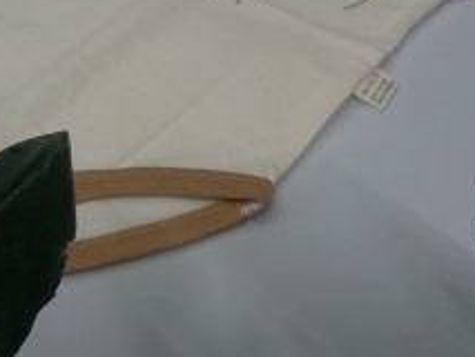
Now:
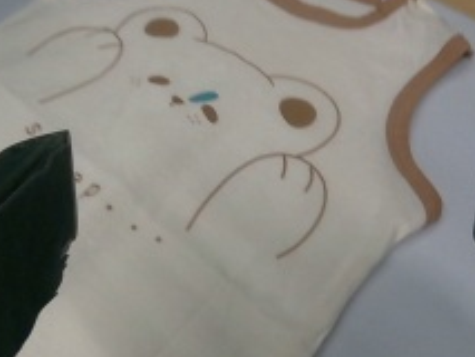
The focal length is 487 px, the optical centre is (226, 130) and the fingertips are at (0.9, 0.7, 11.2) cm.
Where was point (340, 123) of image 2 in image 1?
out of view
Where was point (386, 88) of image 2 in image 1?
out of view
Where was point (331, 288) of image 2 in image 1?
[395, 22]
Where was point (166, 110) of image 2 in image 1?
out of view
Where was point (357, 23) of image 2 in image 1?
out of view
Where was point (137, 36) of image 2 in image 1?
out of view
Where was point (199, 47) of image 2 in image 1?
out of view
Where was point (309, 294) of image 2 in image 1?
[376, 25]
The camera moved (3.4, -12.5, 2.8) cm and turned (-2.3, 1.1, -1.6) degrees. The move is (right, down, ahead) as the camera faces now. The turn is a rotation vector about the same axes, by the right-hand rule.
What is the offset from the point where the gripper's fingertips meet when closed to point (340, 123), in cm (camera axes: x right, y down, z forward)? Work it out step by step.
Same point in image 1: out of view, so can't triangulate
Depth ~ 26.4 cm
Right of the camera = (x - centre x) * depth / focal length = (340 - 226) * 26.4 / 487 = 6.2 cm
Down from the camera = (y - centre y) * depth / focal length = (123 - 130) * 26.4 / 487 = -0.4 cm
From the fingertips = (right, down, depth) - fingertips = (6.2, -0.4, 26.4) - (0.9, 0.7, 11.2) = (5.3, -1.1, 15.2) cm
Would the fingertips close on that exact spot? no
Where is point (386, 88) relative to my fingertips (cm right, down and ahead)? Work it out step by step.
Same point in image 1: out of view, so can't triangulate
Depth ~ 28.3 cm
Right of the camera = (x - centre x) * depth / focal length = (386 - 226) * 28.3 / 487 = 9.3 cm
Down from the camera = (y - centre y) * depth / focal length = (88 - 130) * 28.3 / 487 = -2.4 cm
From the fingertips = (right, down, depth) - fingertips = (9.3, -2.4, 28.3) - (0.9, 0.7, 11.2) = (8.4, -3.1, 17.1) cm
Would the fingertips close on that exact spot? no
